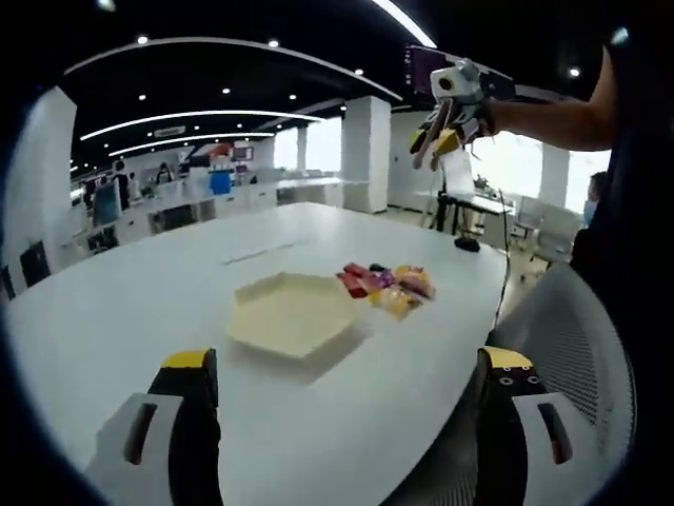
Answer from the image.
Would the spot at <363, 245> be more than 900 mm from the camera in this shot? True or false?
false
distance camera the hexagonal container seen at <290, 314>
about 349 mm
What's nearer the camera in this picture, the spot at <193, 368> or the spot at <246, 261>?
the spot at <193, 368>
